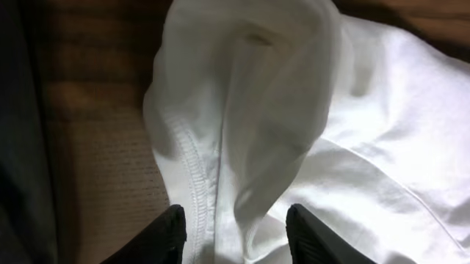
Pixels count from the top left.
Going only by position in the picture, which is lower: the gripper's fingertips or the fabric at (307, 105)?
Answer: The gripper's fingertips
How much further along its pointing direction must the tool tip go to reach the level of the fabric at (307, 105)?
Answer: Approximately 4.0cm
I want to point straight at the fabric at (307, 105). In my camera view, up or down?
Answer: Up
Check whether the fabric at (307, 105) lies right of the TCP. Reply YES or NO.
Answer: YES
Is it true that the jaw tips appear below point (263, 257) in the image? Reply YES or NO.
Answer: NO
